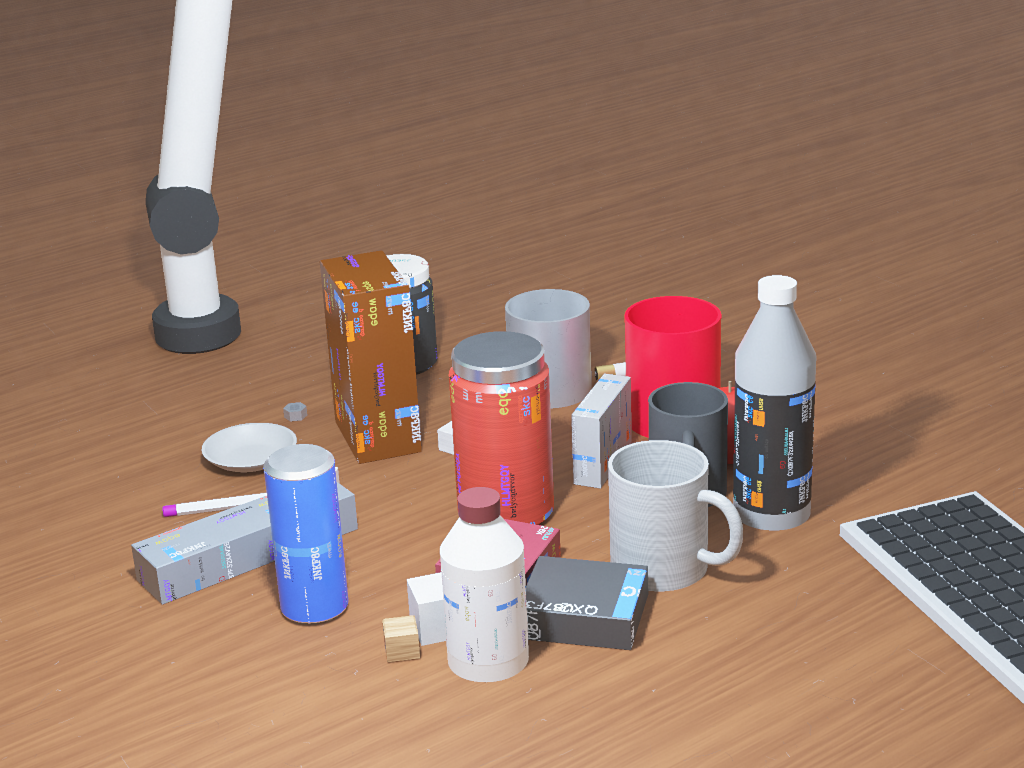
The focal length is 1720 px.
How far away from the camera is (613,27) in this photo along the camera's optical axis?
294.6cm

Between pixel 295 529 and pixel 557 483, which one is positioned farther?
pixel 557 483

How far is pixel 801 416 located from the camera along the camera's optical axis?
1384 mm

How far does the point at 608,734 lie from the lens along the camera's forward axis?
118.8 cm

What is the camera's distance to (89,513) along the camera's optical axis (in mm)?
1500

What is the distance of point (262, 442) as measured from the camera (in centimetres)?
159.7

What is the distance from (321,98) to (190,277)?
0.918 meters

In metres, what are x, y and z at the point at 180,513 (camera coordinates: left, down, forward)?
(0.287, 0.112, 1.486)

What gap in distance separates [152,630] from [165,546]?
0.076m

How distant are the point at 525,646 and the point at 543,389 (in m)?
0.233

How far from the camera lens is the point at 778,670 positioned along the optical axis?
4.091 ft

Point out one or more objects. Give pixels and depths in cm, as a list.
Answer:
- nut (295, 411): 164.0 cm
- bottle (774, 413): 137.7 cm

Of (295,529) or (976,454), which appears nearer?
(295,529)

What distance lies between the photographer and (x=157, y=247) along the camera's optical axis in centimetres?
208.2

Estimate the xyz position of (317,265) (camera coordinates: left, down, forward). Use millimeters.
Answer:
(227, -138, 2006)

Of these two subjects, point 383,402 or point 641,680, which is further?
point 383,402

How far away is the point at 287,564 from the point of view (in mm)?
1303

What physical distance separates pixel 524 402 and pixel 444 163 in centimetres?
99.6
